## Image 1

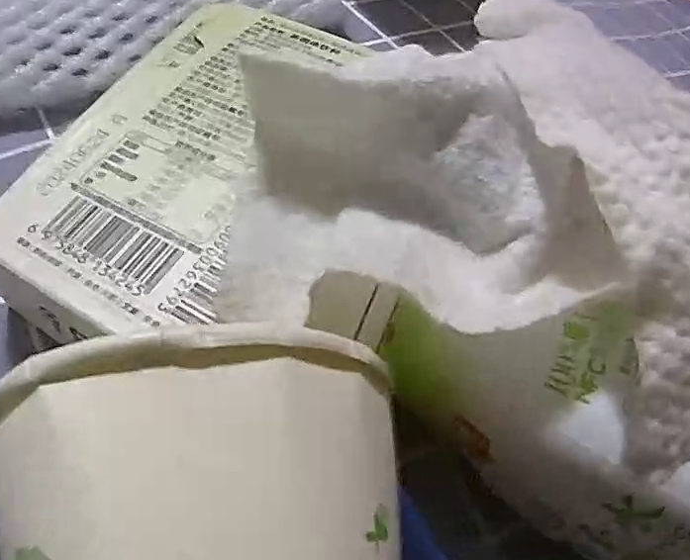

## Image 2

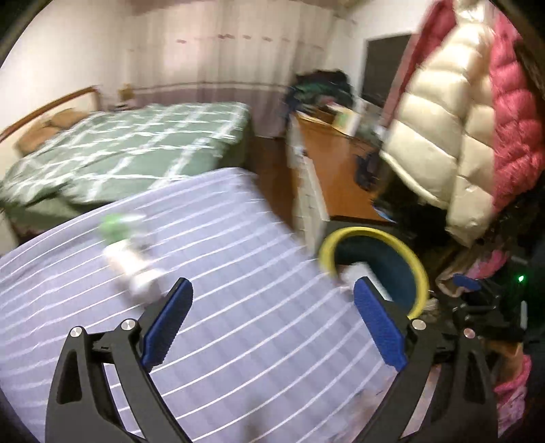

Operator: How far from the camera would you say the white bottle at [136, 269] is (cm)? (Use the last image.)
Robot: 19.1
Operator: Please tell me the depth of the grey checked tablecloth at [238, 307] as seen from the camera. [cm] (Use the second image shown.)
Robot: 22.4
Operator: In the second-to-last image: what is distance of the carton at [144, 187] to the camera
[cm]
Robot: 13.1
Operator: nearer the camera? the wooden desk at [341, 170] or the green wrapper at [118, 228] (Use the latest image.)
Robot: green wrapper
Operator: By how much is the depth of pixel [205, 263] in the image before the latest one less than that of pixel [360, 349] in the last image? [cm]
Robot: 7.2
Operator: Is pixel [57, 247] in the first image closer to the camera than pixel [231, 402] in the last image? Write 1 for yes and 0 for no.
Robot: 1
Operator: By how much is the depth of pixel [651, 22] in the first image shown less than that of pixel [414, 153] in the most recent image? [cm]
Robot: 11.8
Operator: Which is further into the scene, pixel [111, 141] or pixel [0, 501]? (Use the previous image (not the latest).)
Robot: pixel [111, 141]
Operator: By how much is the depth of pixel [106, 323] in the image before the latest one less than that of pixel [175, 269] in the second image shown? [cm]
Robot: 13.8
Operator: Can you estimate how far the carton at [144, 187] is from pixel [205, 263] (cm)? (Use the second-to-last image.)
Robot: 2.6
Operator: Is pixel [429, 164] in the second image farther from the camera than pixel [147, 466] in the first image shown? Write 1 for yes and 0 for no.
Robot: 1
